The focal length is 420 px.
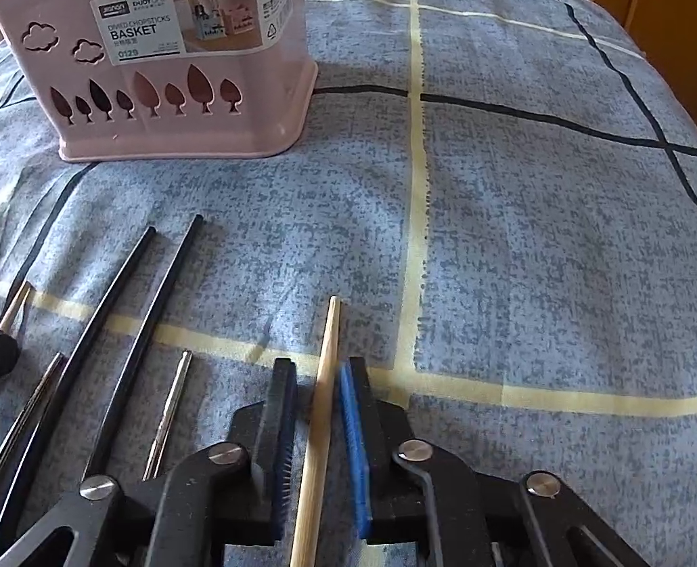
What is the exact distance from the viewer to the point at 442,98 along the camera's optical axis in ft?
0.671

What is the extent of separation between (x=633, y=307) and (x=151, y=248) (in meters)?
0.195

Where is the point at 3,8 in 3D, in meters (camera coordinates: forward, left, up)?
(0.107, 0.155, 0.125)

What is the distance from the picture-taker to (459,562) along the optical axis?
5.2cm

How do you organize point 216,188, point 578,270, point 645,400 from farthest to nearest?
point 216,188 → point 578,270 → point 645,400

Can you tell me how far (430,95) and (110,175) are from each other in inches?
6.79

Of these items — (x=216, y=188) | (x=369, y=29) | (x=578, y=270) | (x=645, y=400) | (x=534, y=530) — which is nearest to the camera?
(x=534, y=530)

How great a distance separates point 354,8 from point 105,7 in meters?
0.218

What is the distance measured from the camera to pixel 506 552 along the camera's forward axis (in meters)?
0.066

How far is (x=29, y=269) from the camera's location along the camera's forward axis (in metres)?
0.148

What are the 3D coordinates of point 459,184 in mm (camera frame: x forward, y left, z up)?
(169, -48, 41)

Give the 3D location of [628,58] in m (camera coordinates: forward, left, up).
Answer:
(0.263, -0.251, 0.190)

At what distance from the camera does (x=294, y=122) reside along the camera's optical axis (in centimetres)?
18.7

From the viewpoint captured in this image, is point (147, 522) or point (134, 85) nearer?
point (147, 522)

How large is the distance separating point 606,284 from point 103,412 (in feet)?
0.626

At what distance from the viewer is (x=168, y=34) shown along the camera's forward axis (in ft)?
0.439

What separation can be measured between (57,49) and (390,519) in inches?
8.48

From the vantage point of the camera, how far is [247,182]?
17.1 cm

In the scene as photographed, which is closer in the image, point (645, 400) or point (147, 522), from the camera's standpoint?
point (147, 522)

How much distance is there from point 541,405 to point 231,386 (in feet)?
0.326

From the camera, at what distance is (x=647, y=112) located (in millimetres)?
211

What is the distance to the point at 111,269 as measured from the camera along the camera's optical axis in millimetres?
148
